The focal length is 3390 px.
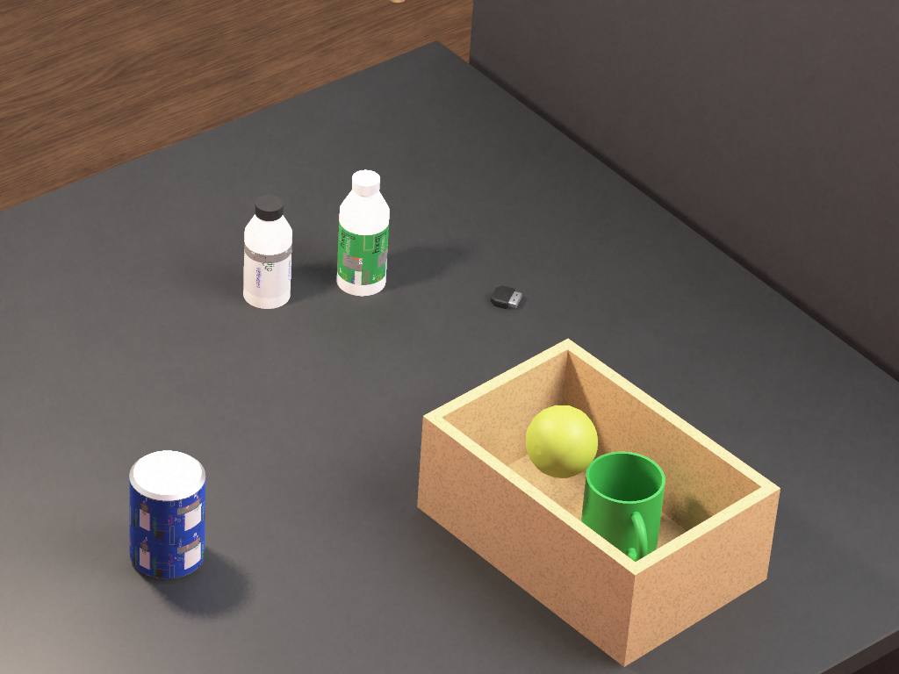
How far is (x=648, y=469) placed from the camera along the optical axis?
3.381 meters

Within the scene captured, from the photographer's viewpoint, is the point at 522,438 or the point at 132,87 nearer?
the point at 522,438

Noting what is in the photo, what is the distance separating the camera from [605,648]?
3280mm

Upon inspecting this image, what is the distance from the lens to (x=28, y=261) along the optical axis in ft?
12.207

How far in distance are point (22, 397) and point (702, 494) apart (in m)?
0.723

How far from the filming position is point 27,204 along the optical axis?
3803 millimetres

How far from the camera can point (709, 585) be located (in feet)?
10.840

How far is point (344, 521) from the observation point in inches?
134.29

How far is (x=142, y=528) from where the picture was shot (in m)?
3.293

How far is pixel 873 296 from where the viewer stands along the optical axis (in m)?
3.721

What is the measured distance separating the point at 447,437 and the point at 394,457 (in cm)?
16.2

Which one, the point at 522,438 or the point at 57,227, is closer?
the point at 522,438

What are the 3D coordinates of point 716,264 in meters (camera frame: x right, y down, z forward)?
(0.299, -0.081, 3.785)

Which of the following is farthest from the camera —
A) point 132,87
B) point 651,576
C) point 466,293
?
point 132,87

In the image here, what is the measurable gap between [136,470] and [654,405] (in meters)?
0.524

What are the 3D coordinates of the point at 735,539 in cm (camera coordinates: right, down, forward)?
(27.8, 19.7, 329.3)

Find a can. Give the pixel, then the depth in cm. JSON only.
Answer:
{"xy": [167, 514], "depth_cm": 327.2}

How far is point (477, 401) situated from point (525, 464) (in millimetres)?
131
